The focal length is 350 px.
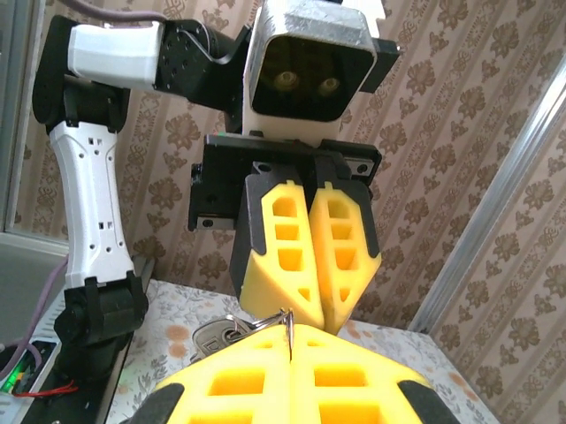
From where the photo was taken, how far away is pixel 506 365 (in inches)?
28.89

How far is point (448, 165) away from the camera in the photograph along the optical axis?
806mm

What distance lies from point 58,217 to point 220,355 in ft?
2.46

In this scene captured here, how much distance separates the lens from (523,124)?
80.2cm

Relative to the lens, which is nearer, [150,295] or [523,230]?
[150,295]

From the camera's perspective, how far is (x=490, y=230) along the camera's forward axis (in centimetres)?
85.2

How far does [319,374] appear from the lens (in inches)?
2.78

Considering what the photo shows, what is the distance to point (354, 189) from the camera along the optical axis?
163 millimetres

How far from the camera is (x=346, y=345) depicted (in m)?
0.08

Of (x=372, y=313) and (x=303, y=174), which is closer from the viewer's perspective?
(x=303, y=174)

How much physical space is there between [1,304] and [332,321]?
1.932 ft

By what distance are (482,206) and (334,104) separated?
2.761ft

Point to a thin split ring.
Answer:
(286, 320)

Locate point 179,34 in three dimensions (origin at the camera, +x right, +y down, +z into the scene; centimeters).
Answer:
(-8.3, -13.8, 26.6)

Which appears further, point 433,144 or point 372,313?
point 372,313

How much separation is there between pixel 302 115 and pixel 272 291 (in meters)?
0.09

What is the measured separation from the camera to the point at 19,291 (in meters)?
0.54

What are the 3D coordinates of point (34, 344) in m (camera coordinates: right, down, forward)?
(-0.344, 0.181, 0.467)
